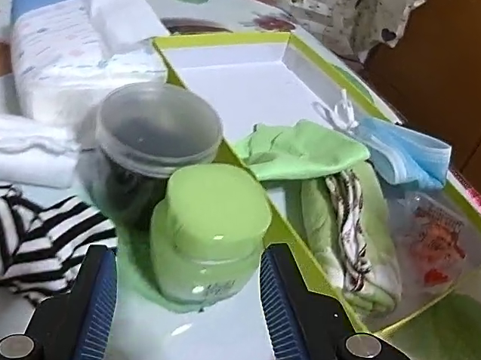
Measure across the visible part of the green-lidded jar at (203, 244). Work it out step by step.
Physical size ≈ 7.3 cm
Edges: (187, 303), (226, 164)
Size in pixels = √((226 - 187)² + (303 - 164)²) = 144 px
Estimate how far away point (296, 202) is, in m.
0.302
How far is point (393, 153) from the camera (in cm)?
29.6
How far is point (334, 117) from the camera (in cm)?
39.5
